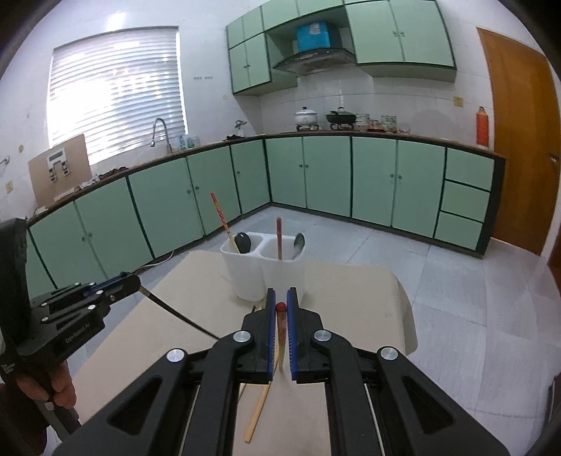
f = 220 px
Depth of the spot at <246, 339> from the viewer?
Roughly 0.07 m

Distance from the spot at <245, 108> to the spot at <191, 134>?
Roughly 0.83 m

Which is the closer of the two, the spot at <245, 108> or the spot at <191, 134>?
The spot at <191, 134>

Which has the lower depth value, the spot at <304, 117> or the spot at <426, 127>?
The spot at <426, 127>

What's the distance to the spot at <185, 76> from the camera position?
Roughly 1.59 m

What is the distance between the camera and the spot at <421, 250>?
Roughly 1.31 m

